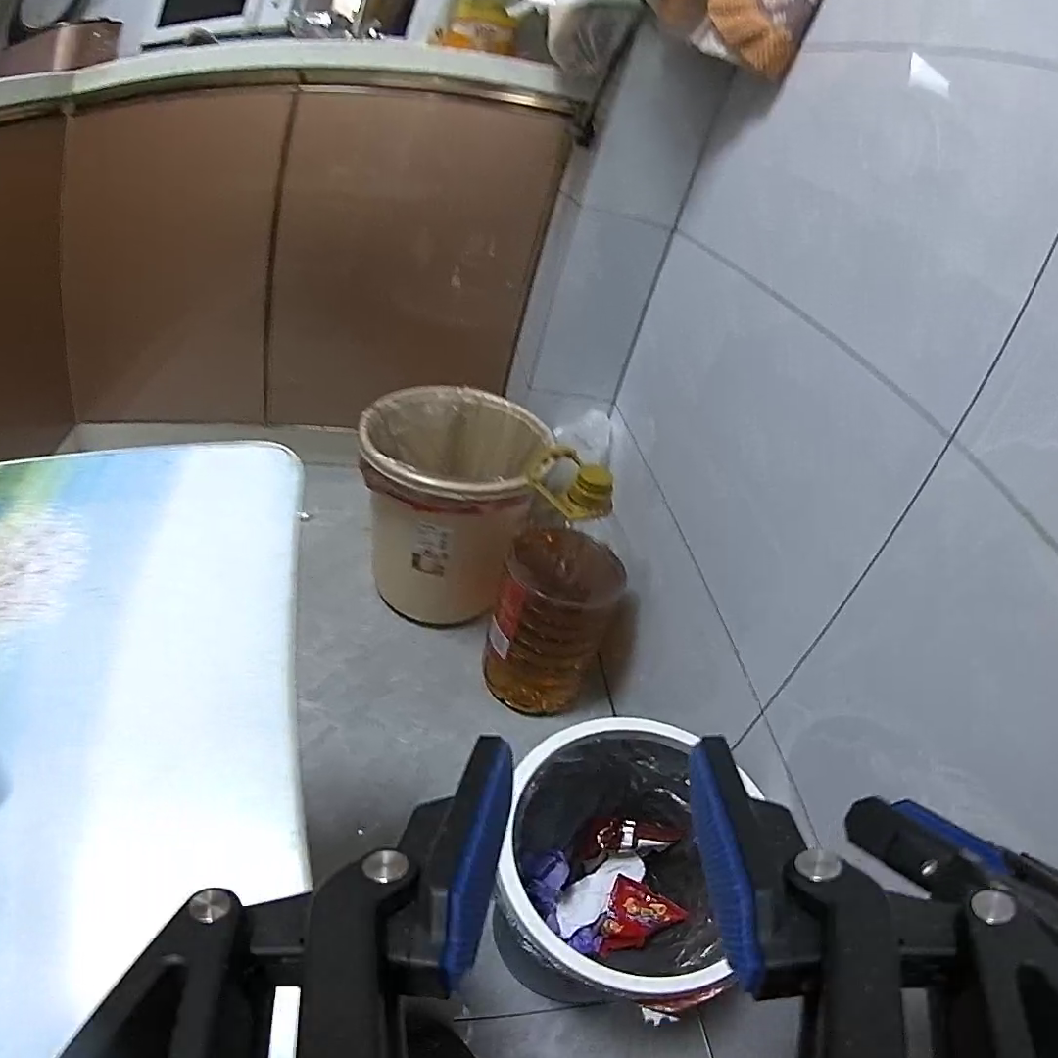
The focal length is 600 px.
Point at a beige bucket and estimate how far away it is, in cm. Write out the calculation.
Pixel: (444, 454)
Endpoints: (393, 608), (471, 389)
Size in the image = sqrt((471 - 393)^2 + (608 - 389)^2) = 232 px
True size ≈ 34.7 cm
Distance from the camera = focal length * true size / size in the image = 600 * 34.7 / 232 = 89.7 cm
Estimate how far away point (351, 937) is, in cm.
6.1
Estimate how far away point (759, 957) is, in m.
0.065
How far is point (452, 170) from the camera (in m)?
0.743
